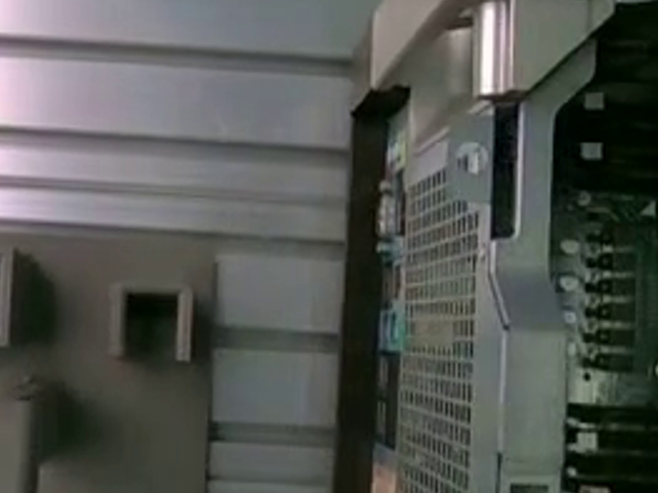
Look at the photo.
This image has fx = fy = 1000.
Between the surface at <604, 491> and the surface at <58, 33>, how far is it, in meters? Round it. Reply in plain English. The actual distance between the surface at <58, 33> and the surface at <604, 491> is close to 0.30 m.
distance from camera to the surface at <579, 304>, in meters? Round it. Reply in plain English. Seen from the camera, the surface at <579, 304> lies at a depth of 0.42 m.
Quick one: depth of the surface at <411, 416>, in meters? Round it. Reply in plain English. From where the picture was taken, the surface at <411, 416> is about 0.36 m away.
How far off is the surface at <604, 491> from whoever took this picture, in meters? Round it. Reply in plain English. The distance between the lens and the surface at <604, 491> is 0.42 m.
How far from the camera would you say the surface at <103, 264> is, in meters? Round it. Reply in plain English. From the viewpoint of this photo, the surface at <103, 264> is 0.41 m away.
